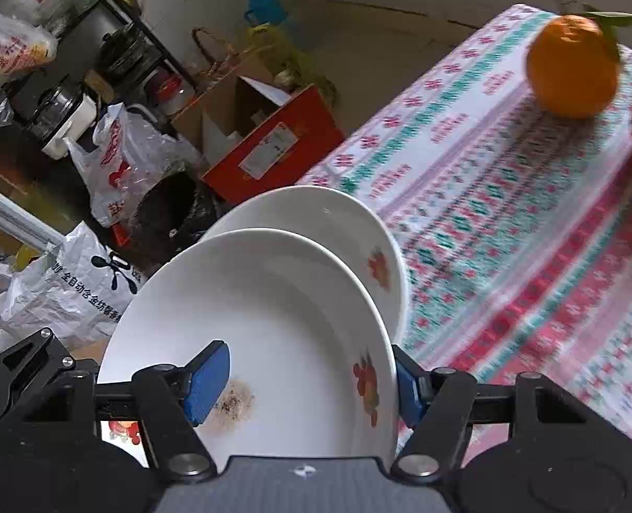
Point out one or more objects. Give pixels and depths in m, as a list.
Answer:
- red cardboard box (274, 148): 0.804 m

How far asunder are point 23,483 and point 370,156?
312 mm

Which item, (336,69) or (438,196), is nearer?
(438,196)

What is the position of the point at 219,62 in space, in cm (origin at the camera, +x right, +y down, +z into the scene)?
(-34.6, -70.3, 126.3)

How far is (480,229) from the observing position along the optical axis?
9.65 inches

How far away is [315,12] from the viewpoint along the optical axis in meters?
1.458

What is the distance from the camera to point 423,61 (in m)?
1.152

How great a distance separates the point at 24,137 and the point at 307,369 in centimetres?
143.8

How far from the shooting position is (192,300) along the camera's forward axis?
0.183 meters

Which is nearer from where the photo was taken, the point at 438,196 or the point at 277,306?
the point at 277,306

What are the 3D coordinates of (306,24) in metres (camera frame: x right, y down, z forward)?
(-0.036, -0.987, 1.459)

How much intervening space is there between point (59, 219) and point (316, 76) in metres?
0.966

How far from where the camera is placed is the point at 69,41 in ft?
3.629

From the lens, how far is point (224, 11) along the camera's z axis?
136.6 cm

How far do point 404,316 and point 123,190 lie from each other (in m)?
1.135

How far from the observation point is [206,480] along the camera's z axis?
53 millimetres

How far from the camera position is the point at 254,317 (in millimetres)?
171
